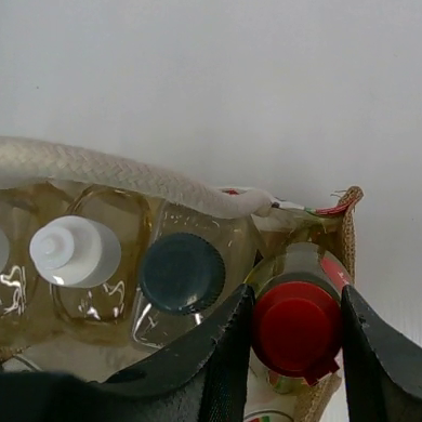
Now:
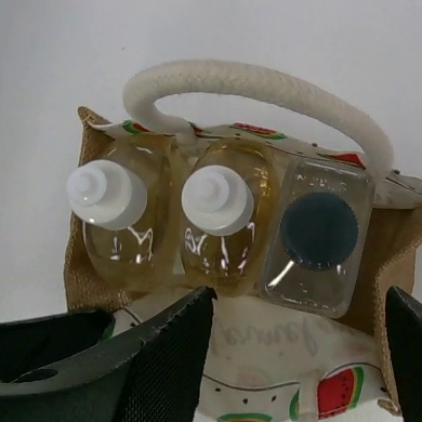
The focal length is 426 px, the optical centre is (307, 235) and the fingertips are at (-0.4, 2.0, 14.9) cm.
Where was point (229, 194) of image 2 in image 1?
[76, 247]
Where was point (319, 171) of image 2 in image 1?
[188, 210]
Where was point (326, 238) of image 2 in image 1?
[183, 283]
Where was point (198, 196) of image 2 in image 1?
[42, 252]
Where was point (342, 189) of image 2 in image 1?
[213, 228]
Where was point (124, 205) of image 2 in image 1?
out of view
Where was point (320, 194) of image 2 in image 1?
[185, 235]
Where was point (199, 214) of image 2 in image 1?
[49, 270]
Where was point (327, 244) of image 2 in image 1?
[184, 289]
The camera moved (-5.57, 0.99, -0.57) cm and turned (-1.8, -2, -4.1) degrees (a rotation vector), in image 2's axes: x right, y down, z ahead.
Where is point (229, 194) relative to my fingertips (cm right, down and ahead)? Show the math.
Same point in image 1: (76, 247)
Lens distortion: small
Without the rotation = (76, 247) rotated by (1.8, 2, 4.1) degrees = (95, 218)
Disparity in x = 95 - 229 = -134 px
Pixels from centre = 95 - 307 = -212 px
Depth = (focal length * move right - pixels from centre * move ahead) / disparity = (426 * (-5.57) - (-212) * (-0.57)) / (-134) = (-2372.82 - 120.84) / (-134) = -2493.66 / (-134) = 18.6 cm
Right of the camera = (x - centre x) * depth / focal length = (229 - 307) * 18.6 / 426 = -3.4 cm
Down from the camera = (y - centre y) * depth / focal length = (194 - 235) * 18.6 / 426 = -1.8 cm
From the fingertips = (right, down, depth) - fingertips = (-3.4, -1.8, 18.6) - (-0.4, 2.0, 14.9) = (-3.0, -3.8, 3.7) cm
Between the fingers? no
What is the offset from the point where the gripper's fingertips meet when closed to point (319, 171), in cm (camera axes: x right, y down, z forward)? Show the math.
Same point in image 1: (188, 210)
Lens distortion: small
Without the rotation = (188, 210) rotated by (1.8, 2, 4.1) degrees = (206, 189)
Disparity in x = 206 - 319 = -113 px
Pixels from centre = 206 - 307 = -101 px
Depth = (focal length * move right - pixels from centre * move ahead) / disparity = (426 * (-5.57) - (-101) * (-0.57)) / (-113) = (-2372.82 - 57.57) / (-113) = -2430.39 / (-113) = 21.5 cm
Right of the camera = (x - centre x) * depth / focal length = (319 - 307) * 21.5 / 426 = 0.6 cm
Down from the camera = (y - centre y) * depth / focal length = (171 - 235) * 21.5 / 426 = -3.2 cm
From the fingertips = (right, down, depth) - fingertips = (0.6, -3.2, 21.5) - (-0.4, 2.0, 14.9) = (1.0, -5.2, 6.6) cm
Between the fingers? no
